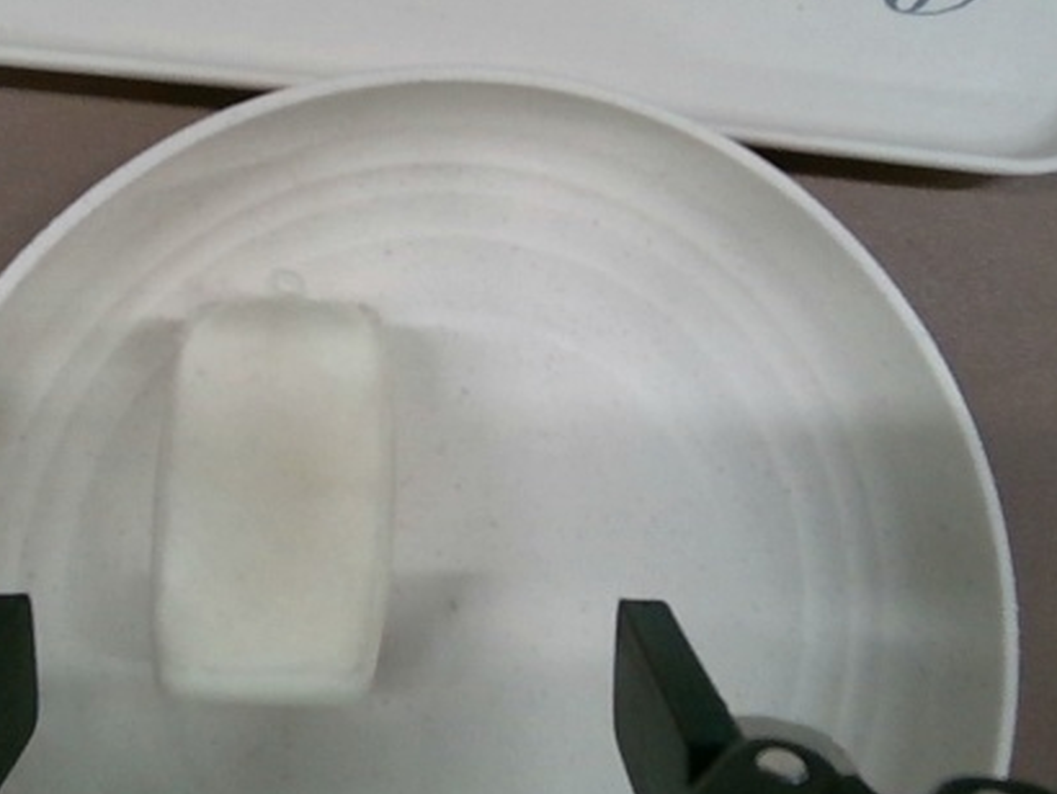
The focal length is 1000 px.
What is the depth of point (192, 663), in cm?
15.1
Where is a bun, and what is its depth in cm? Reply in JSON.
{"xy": [279, 496], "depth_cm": 15.5}
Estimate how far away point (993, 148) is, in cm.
21.0
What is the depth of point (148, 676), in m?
0.183
